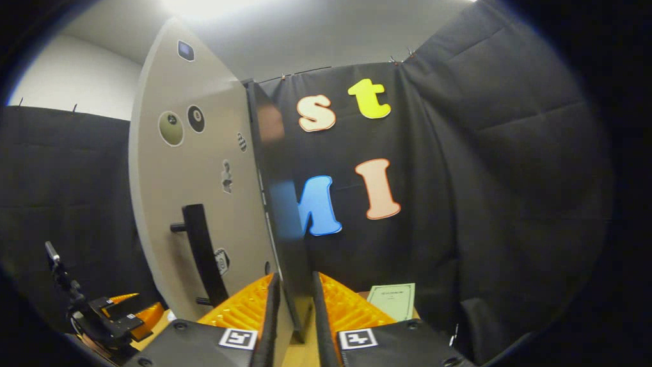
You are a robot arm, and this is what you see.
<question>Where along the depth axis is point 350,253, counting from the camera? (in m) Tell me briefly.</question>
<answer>I'd estimate 0.868m.</answer>
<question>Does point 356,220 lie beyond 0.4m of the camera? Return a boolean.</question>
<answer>True</answer>
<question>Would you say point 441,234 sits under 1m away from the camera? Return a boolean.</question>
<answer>True</answer>
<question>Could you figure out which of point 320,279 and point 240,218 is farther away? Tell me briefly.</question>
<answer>Point 240,218 sits farther back.</answer>
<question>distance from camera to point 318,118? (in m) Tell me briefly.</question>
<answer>Approximately 0.951m.</answer>
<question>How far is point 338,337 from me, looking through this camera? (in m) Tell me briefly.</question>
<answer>That's 0.065m.</answer>
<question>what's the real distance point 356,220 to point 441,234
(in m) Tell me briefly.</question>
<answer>Roughly 0.404m in a straight line.</answer>
